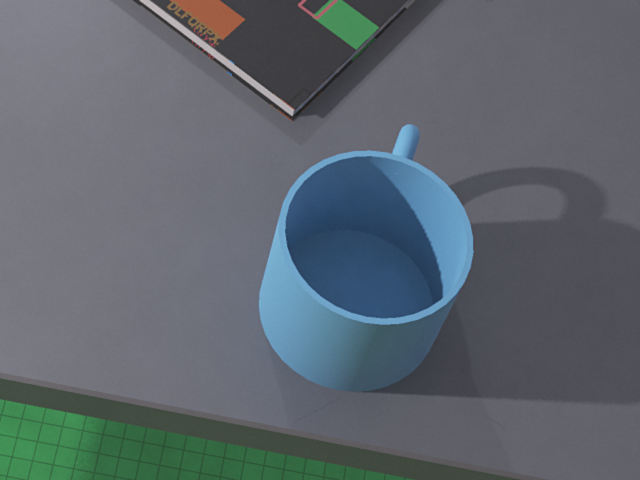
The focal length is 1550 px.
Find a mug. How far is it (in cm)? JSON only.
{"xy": [364, 265], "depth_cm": 77.6}
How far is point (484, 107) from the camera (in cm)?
83.9
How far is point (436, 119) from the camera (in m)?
0.830
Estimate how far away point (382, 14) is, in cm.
84.4
